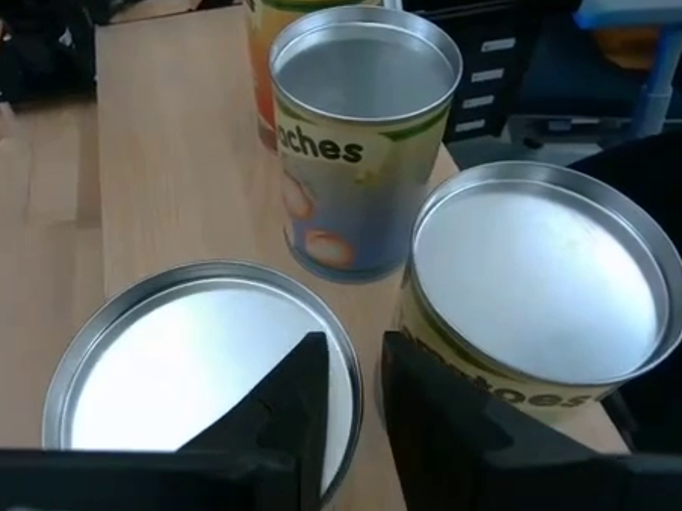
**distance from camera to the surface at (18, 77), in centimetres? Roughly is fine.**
50 centimetres

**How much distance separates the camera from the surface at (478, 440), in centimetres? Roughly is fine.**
6 centimetres

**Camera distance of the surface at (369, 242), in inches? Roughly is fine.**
9 inches

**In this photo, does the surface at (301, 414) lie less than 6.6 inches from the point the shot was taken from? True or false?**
True

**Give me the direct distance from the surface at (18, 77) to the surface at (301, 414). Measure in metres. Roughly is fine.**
0.59 metres

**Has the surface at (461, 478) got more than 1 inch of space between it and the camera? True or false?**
True

